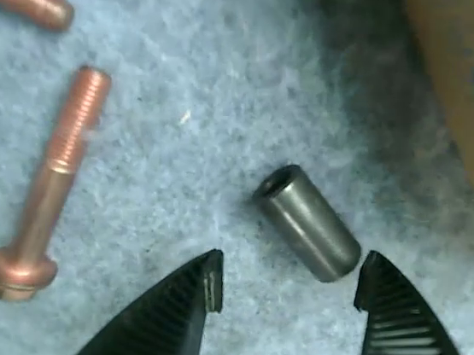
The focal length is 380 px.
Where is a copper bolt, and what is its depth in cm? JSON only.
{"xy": [18, 269], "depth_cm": 11.5}
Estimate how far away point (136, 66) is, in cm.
10.8
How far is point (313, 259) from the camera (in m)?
0.11
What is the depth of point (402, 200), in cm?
12.3
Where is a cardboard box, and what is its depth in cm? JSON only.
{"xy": [464, 20], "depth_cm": 7.9}
